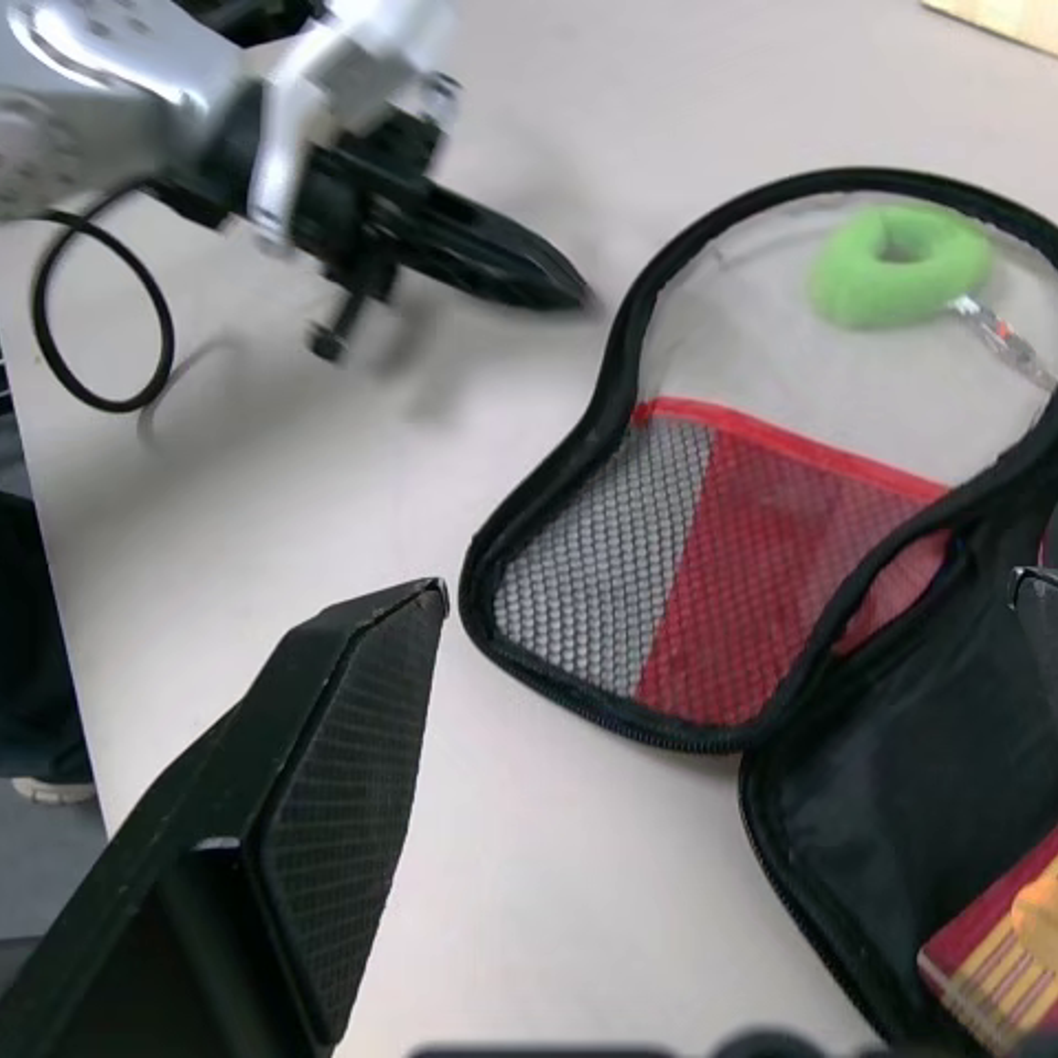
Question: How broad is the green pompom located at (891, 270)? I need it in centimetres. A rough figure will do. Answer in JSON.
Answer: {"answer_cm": 7}

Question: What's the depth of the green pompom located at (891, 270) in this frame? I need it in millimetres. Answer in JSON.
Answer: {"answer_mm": 334}

